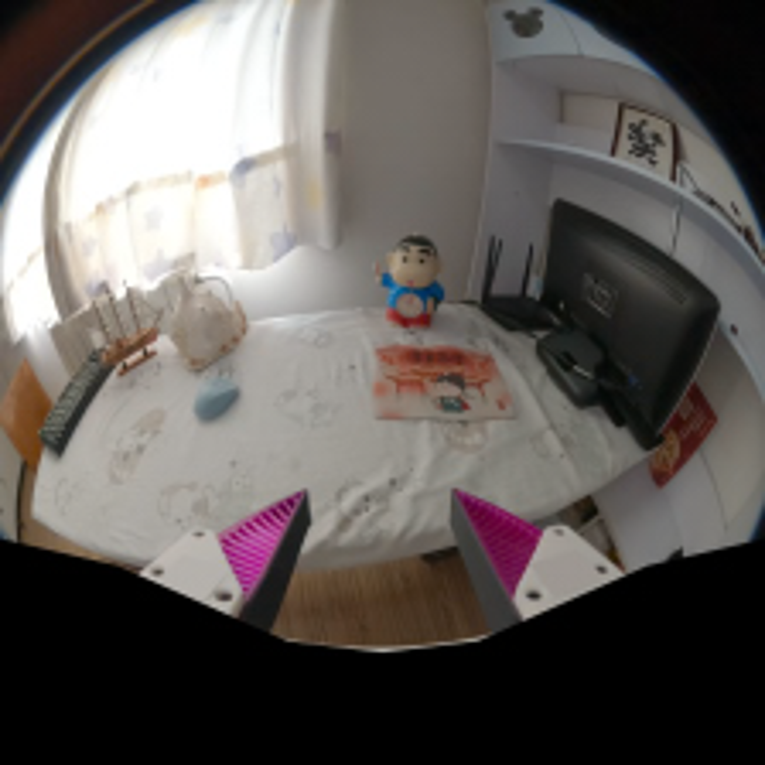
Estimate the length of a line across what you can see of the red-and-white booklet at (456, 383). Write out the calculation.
Real span ≈ 27.4 cm
Opposite edges: (373, 380), (507, 385)
Span in pixels = √((507 - 373)² + (385 - 380)²) = 134 px
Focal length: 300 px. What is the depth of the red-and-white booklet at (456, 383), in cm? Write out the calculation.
Distance from the camera = focal length · real span / span in pixels = 300 · 27.4 / 134 = 61.3 cm
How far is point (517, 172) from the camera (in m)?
0.71
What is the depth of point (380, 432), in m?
0.48
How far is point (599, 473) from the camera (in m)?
0.43
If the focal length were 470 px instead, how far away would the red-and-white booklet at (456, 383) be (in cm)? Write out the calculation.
Distance from the camera = focal length · real span / span in pixels = 470 · 27.4 / 134 = 96.1 cm
